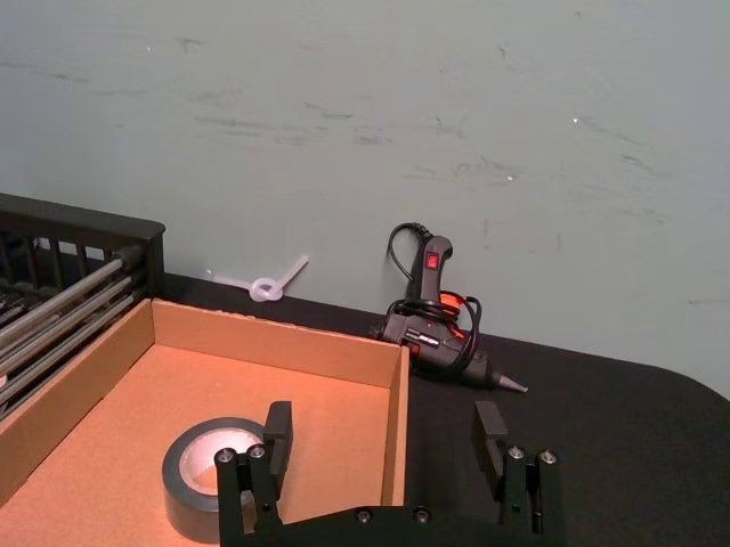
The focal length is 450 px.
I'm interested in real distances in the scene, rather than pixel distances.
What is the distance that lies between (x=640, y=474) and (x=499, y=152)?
9.80 inches

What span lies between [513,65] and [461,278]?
0.176 m

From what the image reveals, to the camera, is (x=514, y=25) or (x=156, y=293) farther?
(x=156, y=293)

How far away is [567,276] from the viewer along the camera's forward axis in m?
0.383

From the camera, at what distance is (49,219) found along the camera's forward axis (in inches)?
13.15

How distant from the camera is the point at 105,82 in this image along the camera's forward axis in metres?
0.383

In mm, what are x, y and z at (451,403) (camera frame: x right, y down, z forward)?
(63, 94, 340)

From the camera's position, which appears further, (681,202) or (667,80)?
(681,202)

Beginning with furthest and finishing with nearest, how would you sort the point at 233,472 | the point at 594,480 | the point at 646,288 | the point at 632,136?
the point at 646,288 → the point at 632,136 → the point at 594,480 → the point at 233,472

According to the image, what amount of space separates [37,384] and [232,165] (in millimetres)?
224

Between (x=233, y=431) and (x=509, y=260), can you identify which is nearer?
(x=233, y=431)

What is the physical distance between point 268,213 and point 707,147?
0.348m

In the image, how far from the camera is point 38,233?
0.338 metres

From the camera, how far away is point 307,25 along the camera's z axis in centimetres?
33.3

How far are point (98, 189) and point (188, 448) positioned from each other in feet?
1.030

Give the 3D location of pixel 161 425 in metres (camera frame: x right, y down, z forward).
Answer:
(-0.131, 0.093, 0.284)

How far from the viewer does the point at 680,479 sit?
0.982 feet

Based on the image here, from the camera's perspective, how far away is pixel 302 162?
0.382m

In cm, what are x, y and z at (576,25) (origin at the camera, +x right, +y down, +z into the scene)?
(14.2, -17.3, 30.1)

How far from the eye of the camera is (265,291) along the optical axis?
0.439 m

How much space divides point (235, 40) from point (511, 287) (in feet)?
1.003

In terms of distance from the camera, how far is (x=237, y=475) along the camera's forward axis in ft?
0.485

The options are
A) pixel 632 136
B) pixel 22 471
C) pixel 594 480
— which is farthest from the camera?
pixel 632 136
